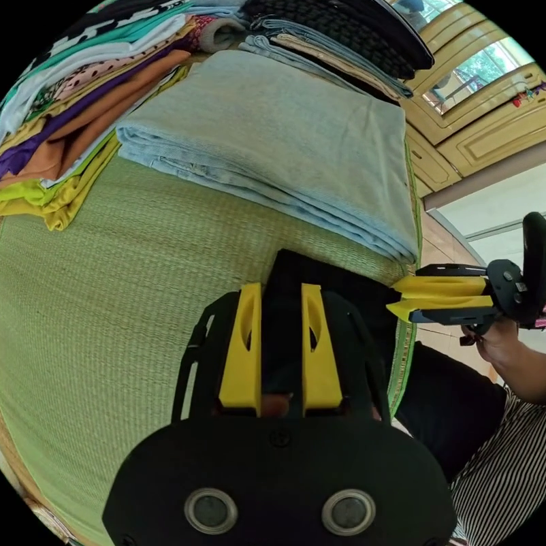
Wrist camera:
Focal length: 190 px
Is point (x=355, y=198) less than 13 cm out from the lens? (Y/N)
N
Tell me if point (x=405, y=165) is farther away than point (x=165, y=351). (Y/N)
Y
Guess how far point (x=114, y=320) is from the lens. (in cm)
19.8 cm
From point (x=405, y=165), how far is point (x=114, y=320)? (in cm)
61.3 cm
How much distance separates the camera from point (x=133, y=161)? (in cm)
23.5 cm
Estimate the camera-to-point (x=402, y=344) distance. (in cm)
27.4 cm
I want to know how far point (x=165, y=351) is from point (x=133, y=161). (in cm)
29.8 cm
